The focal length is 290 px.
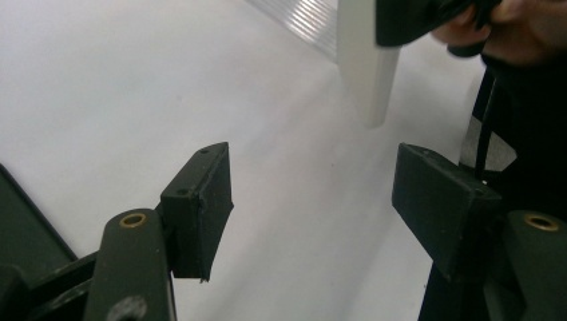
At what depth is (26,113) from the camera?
0.192 m

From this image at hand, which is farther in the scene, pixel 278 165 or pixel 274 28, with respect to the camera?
pixel 274 28

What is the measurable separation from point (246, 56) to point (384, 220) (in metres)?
0.200

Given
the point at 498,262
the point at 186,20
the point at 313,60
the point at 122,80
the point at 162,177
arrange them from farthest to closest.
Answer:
the point at 313,60
the point at 186,20
the point at 122,80
the point at 162,177
the point at 498,262

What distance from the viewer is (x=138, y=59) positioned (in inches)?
9.56

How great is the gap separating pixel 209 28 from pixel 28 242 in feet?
0.753

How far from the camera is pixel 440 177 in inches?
3.20

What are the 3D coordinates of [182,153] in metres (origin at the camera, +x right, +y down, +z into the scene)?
(-0.075, -0.006, 0.215)

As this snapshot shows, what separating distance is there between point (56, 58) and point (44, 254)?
5.97 inches

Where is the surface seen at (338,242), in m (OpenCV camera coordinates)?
(0.043, 0.063, 0.223)

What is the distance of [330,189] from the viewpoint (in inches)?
9.60

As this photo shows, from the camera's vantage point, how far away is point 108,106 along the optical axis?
0.214 m

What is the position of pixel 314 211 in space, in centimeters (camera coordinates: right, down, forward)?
(2.5, 4.0, 22.9)

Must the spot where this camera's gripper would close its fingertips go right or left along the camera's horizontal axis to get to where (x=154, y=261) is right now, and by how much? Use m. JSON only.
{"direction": "left", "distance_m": 0.035}

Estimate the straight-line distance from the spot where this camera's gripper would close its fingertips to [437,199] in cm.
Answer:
4.6

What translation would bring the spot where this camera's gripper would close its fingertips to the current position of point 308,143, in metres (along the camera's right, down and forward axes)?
(0.012, -0.017, 0.148)

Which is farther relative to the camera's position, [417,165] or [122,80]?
[122,80]

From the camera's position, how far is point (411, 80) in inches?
14.19

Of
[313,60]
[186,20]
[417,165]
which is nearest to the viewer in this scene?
[417,165]

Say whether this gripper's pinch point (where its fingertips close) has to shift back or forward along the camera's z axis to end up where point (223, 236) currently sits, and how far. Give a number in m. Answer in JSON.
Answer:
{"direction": "forward", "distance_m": 0.085}

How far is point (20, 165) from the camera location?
6.95 inches

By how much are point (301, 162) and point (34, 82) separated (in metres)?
0.205

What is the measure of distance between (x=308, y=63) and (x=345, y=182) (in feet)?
0.458

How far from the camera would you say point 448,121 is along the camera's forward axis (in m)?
0.348

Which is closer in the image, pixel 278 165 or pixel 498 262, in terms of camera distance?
pixel 498 262

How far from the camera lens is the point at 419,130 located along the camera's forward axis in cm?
32.0

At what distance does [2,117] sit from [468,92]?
486mm
